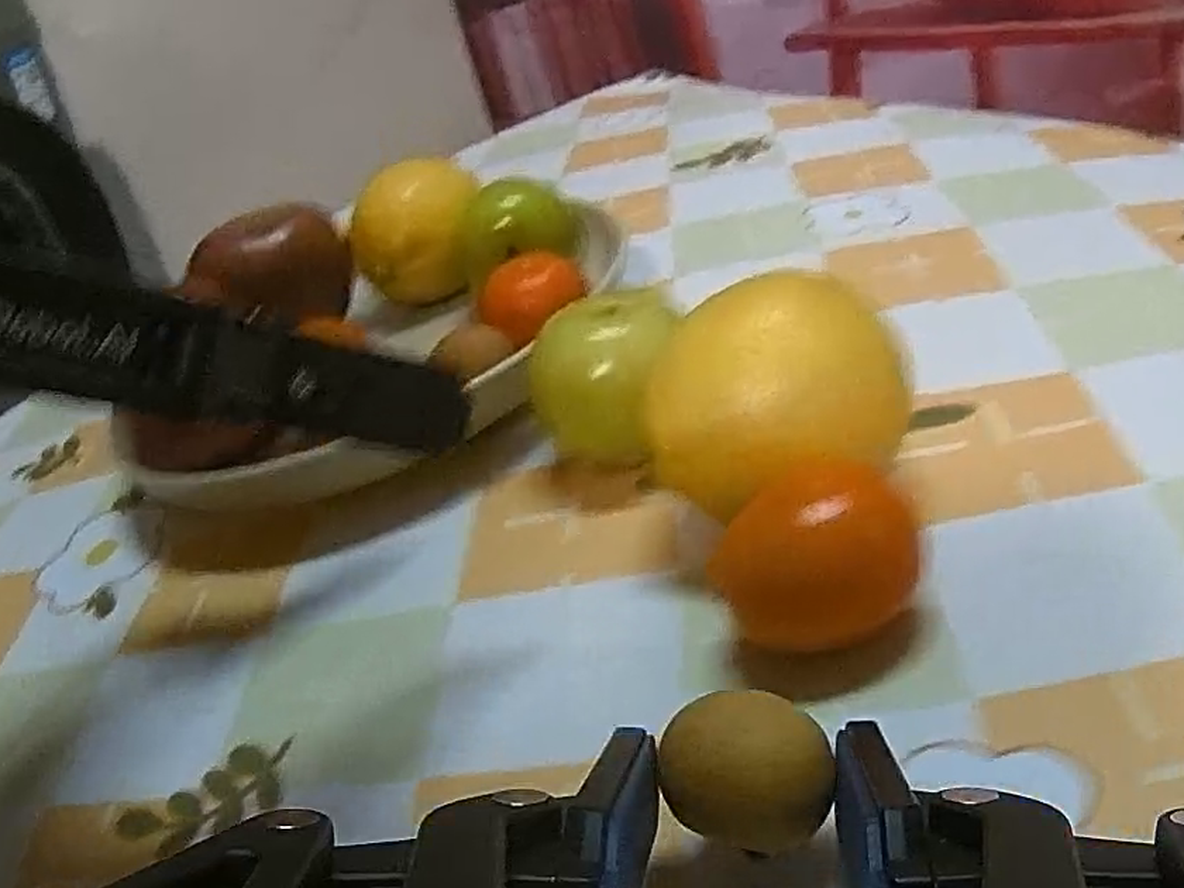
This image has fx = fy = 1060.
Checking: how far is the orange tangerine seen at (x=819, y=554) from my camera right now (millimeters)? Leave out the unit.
194
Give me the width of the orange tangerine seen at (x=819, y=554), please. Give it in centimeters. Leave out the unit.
4.0
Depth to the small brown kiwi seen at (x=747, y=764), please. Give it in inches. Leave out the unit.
5.4
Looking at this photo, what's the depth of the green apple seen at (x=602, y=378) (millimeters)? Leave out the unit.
258
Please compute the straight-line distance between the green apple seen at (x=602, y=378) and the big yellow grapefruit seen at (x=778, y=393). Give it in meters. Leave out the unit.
0.060
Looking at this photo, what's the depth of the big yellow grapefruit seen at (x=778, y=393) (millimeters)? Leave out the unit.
217
